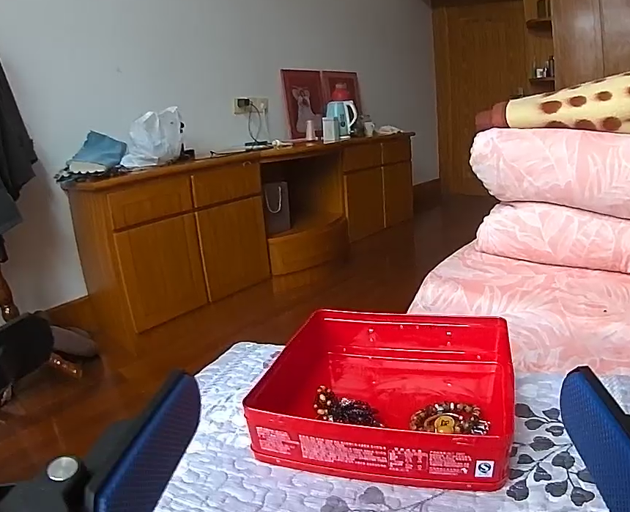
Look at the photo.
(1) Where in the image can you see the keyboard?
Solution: Not in this picture
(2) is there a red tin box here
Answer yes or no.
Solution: Yes
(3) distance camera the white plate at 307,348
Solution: No white plate visible
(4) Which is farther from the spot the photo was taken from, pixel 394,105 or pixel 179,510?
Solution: Pixel 394,105
